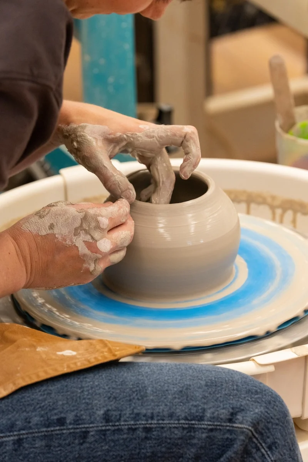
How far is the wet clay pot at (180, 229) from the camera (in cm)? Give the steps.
Edges: (103, 273), (233, 273)
Physical size ~ 13.5 cm
Size in pixels = 233 - 103 = 130 px
Focal length ~ 1200 px
Depth = focal length * physical size / size in pixels = 1200 * 13.5 / 130 = 124.6 cm
